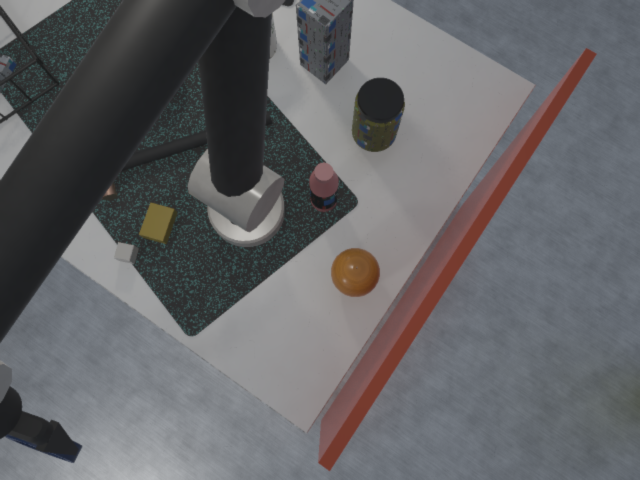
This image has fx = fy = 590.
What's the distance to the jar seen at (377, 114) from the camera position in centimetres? 95.5 cm
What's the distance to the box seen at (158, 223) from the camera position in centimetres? 102.5 cm
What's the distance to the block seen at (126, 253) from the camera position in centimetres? 101.0 cm
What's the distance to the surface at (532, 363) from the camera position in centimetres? 172.2 cm
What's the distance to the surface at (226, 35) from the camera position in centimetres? 57.0 cm
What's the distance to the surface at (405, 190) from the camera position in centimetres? 106.7 cm
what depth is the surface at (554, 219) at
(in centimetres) 182.3 cm
